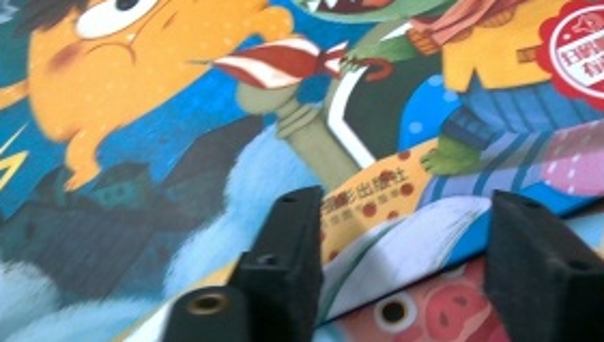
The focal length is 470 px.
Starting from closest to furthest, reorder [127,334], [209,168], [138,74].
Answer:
[127,334] < [209,168] < [138,74]

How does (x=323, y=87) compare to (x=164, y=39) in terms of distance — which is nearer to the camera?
(x=323, y=87)

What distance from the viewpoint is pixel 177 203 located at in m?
0.17

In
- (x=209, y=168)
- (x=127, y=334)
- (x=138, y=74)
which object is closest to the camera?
(x=127, y=334)

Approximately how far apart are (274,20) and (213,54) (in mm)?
28

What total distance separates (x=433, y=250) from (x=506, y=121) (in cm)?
5.2

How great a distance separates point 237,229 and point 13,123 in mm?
109

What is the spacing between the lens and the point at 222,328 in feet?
0.20

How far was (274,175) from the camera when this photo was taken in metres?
0.16

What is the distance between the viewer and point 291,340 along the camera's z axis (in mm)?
72

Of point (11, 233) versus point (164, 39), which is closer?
point (11, 233)

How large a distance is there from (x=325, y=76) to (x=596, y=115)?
93mm

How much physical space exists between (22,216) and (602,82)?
20.2 cm

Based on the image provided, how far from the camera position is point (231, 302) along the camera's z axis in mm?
68

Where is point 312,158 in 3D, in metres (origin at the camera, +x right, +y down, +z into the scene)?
(0.004, -0.004, 0.157)

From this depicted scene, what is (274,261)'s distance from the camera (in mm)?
72

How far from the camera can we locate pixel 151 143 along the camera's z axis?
180 millimetres

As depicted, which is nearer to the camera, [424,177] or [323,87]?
[424,177]

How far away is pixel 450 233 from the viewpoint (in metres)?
0.13

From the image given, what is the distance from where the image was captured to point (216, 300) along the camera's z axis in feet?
0.23

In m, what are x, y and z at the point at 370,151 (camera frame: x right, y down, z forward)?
(0.023, -0.006, 0.152)

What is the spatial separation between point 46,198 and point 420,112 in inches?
5.33

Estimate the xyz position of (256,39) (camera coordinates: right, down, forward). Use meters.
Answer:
(-0.017, -0.052, 0.191)
